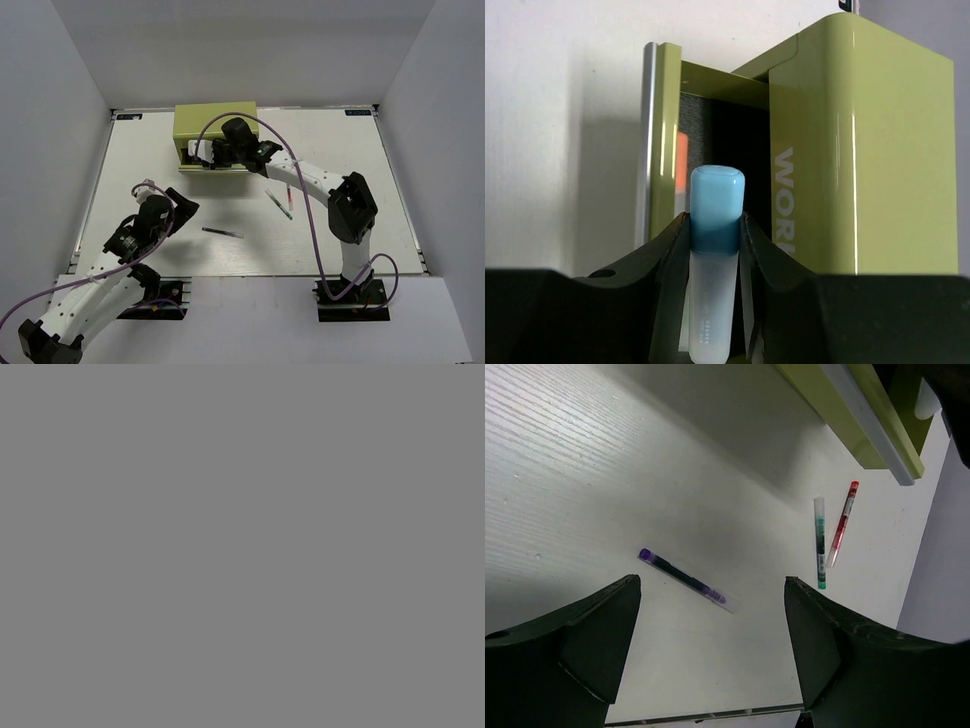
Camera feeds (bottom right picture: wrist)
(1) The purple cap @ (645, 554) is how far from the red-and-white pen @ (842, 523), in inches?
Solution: Somewhere around 13.0 in.
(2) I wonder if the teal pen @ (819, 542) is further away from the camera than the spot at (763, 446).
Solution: Yes.
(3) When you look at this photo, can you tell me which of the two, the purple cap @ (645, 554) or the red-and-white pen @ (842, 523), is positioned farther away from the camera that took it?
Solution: It would be the red-and-white pen.
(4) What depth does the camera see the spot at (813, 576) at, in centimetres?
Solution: The camera is 44.1 cm from the spot at (813, 576).
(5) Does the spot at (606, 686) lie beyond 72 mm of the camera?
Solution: Yes.
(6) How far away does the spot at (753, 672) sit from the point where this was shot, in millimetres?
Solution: Roughly 389 mm.
